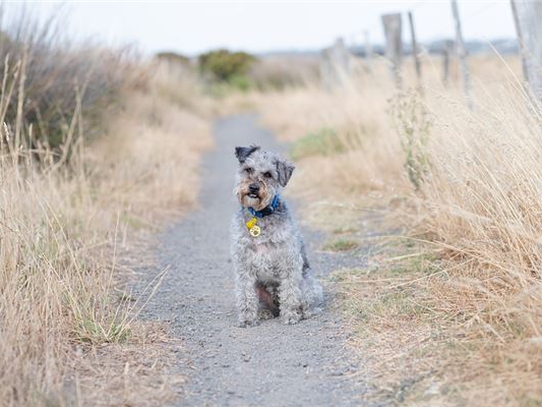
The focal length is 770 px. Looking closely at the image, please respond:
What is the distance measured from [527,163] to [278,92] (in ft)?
89.0

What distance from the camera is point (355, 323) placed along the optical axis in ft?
18.7

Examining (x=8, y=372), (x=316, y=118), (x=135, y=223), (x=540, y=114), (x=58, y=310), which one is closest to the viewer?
(x=8, y=372)

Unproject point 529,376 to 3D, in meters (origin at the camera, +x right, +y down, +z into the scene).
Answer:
(1.34, 0.90, 4.01)

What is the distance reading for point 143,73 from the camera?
16.6 m

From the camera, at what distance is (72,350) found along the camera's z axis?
4.97 metres

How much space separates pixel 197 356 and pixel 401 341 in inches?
54.5

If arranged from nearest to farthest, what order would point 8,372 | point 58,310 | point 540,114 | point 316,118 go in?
point 8,372 < point 58,310 < point 540,114 < point 316,118

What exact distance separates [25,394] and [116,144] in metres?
9.16

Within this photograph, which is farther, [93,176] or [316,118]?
[316,118]

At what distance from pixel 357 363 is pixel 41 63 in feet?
24.1

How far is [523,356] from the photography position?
13.5 ft

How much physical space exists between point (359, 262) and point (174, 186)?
4510 millimetres

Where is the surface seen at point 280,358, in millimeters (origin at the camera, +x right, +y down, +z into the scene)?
(61, 1041, 5169)

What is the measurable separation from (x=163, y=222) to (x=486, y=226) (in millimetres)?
5462

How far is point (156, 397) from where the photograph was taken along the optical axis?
443cm

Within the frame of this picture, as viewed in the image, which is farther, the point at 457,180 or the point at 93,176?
the point at 93,176

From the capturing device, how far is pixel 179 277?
7.55 m

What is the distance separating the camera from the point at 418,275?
20.6 feet

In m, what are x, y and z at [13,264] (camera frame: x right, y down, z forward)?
(-1.76, 0.41, 5.24)

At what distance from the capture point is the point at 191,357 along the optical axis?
17.3 ft

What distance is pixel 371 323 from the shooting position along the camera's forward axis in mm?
5544

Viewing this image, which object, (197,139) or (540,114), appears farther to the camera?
(197,139)
